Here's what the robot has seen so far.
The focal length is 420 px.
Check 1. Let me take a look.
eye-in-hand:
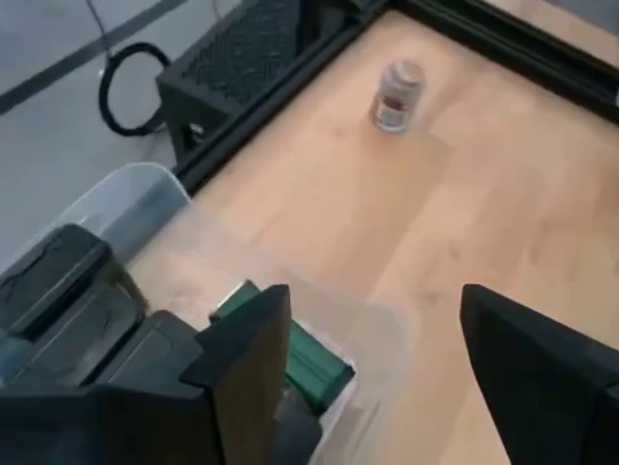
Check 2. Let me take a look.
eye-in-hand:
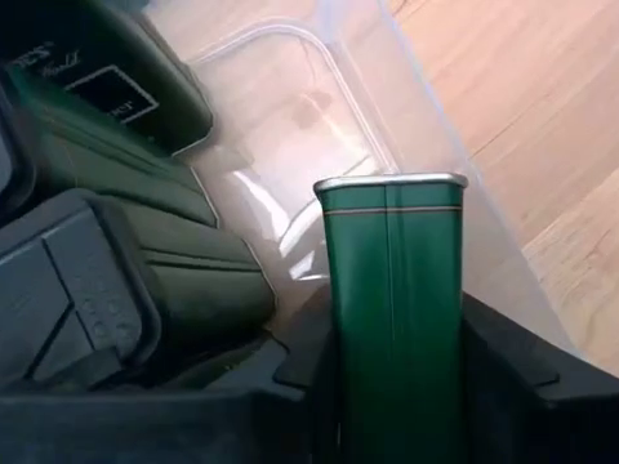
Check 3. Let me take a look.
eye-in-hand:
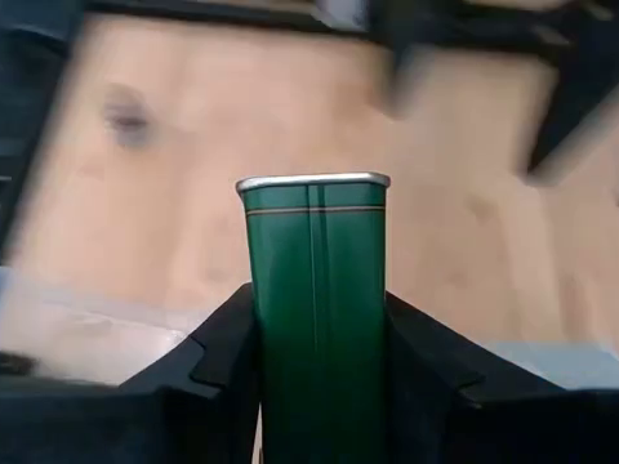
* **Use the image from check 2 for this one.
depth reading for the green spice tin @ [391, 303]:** 78 mm
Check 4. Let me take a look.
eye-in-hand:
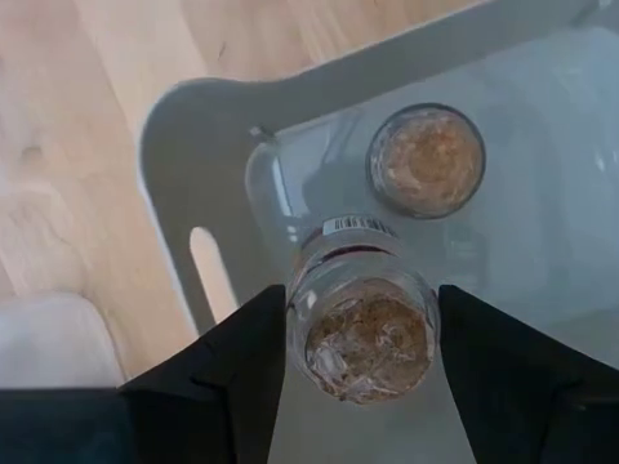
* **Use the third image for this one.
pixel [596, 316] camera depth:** 429 mm
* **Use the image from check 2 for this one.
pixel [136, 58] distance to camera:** 105 mm
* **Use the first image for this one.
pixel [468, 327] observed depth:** 99 mm
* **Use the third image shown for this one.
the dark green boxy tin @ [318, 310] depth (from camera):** 83 mm
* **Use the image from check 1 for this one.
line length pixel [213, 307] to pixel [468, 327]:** 224 mm
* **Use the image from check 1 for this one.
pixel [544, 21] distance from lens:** 519 mm
